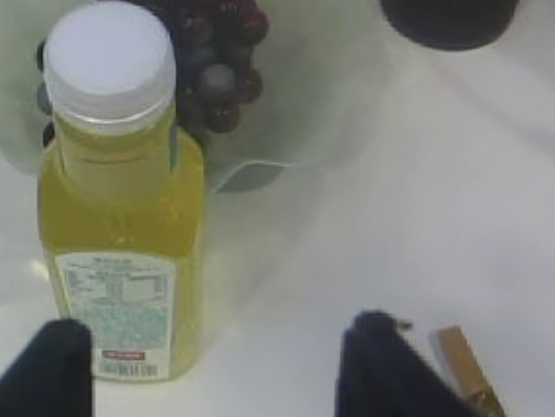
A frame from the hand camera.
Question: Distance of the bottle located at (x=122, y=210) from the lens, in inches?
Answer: Along the camera's viewing axis, the bottle located at (x=122, y=210) is 12.9 in out.

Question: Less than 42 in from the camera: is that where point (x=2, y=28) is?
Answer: Yes

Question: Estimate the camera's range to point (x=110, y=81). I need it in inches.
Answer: The range from the camera to point (x=110, y=81) is 11.0 in.

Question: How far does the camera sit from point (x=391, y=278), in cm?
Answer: Point (x=391, y=278) sits 48.2 cm from the camera.

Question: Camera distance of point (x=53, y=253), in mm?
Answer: Point (x=53, y=253) appears at a camera distance of 339 mm.

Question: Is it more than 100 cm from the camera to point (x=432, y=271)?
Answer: No

